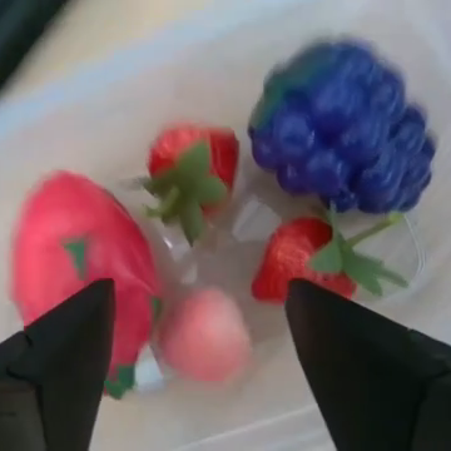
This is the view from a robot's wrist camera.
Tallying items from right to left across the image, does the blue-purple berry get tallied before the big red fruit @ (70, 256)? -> Yes.
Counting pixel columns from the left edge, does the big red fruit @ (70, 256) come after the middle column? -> No.
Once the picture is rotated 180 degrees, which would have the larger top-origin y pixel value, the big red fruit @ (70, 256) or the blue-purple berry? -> The blue-purple berry.
